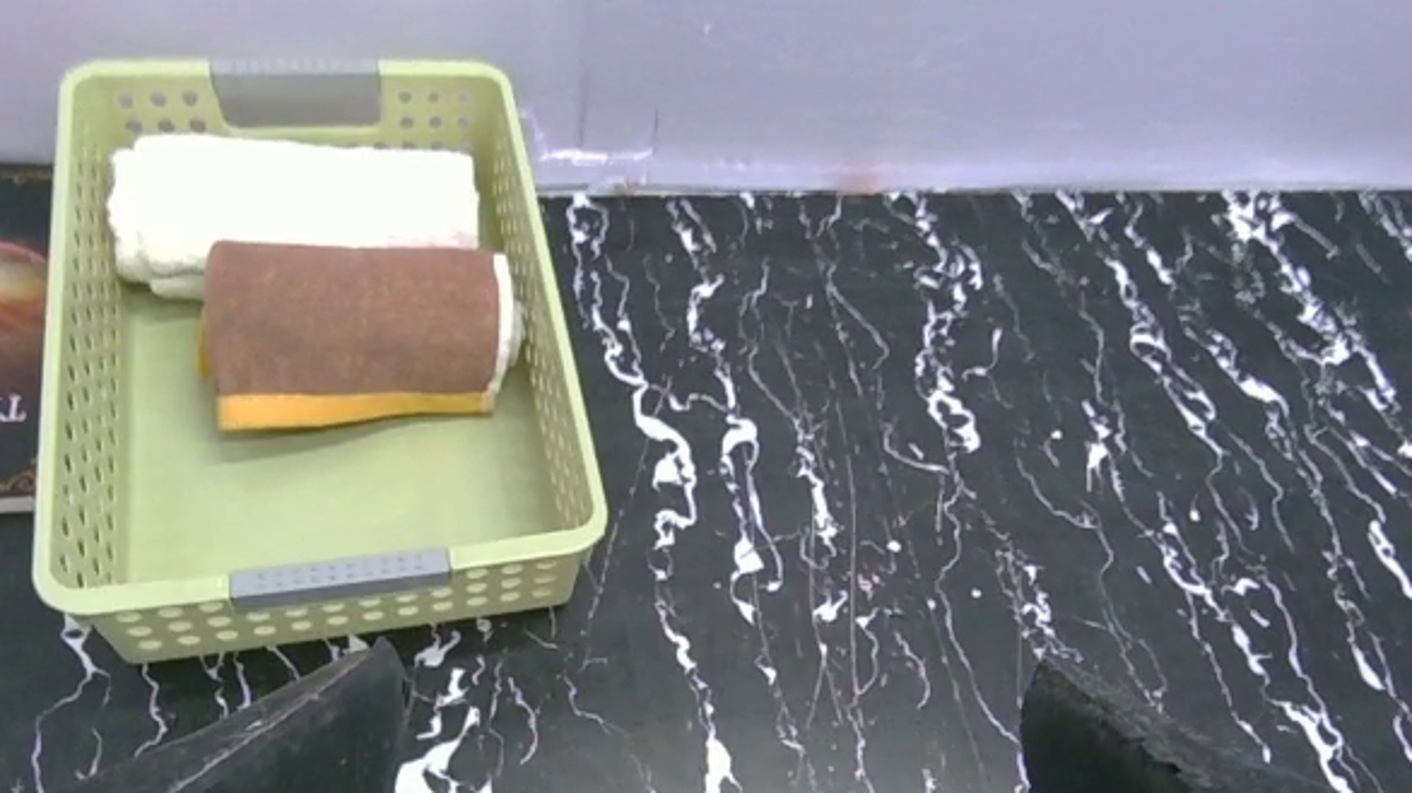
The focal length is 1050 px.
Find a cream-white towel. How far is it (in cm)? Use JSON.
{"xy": [295, 208], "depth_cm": 50.1}
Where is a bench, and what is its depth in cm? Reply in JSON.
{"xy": [1066, 437], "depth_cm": 60.5}
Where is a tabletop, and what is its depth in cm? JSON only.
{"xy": [924, 557], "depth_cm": 54.4}
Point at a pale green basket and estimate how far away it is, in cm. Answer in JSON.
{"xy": [333, 582], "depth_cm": 40.0}
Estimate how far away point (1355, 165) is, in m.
0.77
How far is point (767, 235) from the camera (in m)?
0.64
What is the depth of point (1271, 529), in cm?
60.1
